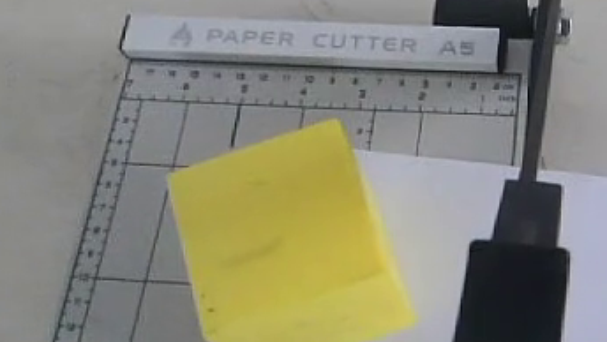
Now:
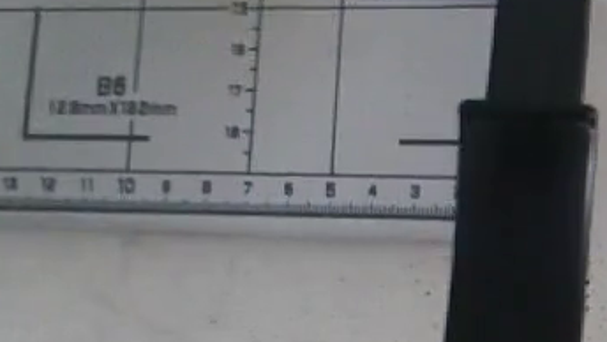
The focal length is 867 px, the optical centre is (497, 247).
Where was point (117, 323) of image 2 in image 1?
out of view
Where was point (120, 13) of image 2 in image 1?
out of view
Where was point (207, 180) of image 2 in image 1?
out of view
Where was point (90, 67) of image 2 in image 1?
out of view
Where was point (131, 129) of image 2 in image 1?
out of view
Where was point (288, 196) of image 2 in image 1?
out of view
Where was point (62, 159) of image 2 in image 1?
out of view
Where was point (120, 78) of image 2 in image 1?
out of view
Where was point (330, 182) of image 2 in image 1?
out of view
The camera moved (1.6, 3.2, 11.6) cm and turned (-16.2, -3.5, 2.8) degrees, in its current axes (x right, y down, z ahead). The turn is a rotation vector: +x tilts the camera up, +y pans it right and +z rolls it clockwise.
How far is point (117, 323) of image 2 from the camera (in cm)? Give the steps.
Match in image 1: out of view, so can't triangulate
Depth by eye ≈ 24.9 cm
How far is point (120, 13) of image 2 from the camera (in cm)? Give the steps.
Match in image 1: out of view, so can't triangulate
Depth by eye ≈ 21.4 cm
